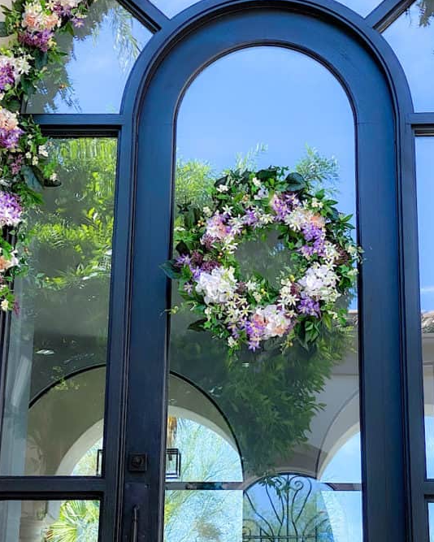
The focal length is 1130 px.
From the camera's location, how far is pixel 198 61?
171 inches

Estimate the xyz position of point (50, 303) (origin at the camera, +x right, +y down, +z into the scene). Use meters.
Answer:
(-0.60, 0.12, 4.11)

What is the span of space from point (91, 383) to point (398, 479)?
1117 millimetres

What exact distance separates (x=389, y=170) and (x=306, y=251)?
48 centimetres

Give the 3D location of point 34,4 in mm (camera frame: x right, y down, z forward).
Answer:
(-694, -1013, 4276)

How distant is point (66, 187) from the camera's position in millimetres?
4219

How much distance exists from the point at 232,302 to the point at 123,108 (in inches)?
35.0

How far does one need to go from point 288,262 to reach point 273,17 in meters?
1.02

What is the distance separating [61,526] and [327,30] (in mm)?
2102

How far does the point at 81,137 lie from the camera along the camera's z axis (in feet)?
14.1

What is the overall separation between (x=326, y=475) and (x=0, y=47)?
6.58 ft

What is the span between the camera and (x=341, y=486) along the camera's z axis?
3.87 metres

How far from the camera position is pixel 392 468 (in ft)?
12.6

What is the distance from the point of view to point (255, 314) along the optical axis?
3940 mm

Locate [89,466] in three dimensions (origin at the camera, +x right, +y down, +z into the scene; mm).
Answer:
(-435, 670, 3882)

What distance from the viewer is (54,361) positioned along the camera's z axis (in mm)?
4044

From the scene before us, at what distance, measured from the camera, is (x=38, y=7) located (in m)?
4.26

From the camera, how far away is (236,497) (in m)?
3.89
